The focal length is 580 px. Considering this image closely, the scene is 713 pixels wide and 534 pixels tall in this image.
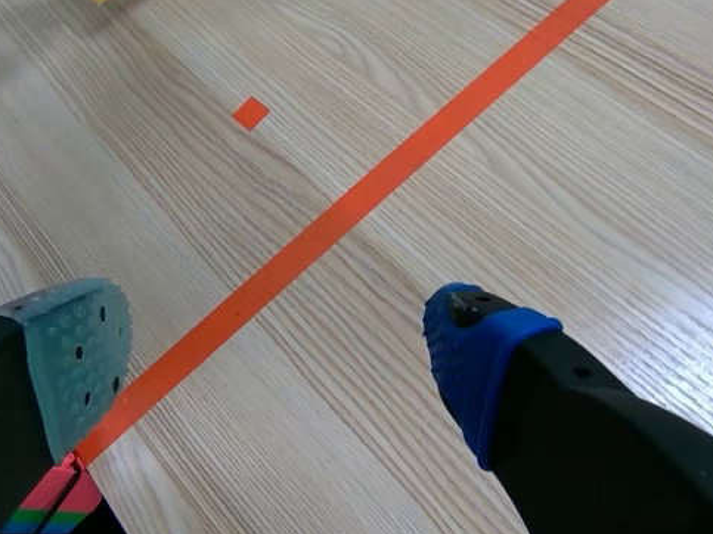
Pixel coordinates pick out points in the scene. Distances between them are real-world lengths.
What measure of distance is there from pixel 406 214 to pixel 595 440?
0.835ft

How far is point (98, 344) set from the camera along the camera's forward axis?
12.3 cm

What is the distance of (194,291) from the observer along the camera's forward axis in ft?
1.106

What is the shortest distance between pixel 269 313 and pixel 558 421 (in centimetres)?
24.5

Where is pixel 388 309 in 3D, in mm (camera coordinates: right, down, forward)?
(17, 23, 312)

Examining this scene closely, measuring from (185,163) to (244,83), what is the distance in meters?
0.069

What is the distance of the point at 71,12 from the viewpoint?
456mm

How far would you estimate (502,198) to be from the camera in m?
0.326

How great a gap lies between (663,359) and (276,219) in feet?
0.715

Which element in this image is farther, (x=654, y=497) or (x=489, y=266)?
(x=489, y=266)

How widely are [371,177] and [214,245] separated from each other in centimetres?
10.2

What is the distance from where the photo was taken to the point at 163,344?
327 millimetres

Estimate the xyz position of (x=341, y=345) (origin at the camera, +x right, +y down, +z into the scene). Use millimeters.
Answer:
(-8, 42, 308)

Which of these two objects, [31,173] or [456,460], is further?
[31,173]

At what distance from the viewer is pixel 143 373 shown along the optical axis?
32.2 cm

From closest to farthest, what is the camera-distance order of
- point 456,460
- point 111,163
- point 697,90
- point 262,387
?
1. point 456,460
2. point 262,387
3. point 697,90
4. point 111,163

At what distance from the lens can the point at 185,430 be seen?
1.000ft

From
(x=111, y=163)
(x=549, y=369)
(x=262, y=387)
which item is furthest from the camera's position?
(x=111, y=163)

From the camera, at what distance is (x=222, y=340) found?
0.322 meters

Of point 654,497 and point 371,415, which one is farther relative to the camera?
point 371,415

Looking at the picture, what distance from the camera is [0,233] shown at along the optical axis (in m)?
0.380

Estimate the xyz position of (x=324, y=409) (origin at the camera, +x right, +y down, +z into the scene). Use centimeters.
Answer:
(-1.7, 7.4, 29.7)

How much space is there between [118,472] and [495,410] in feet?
0.853
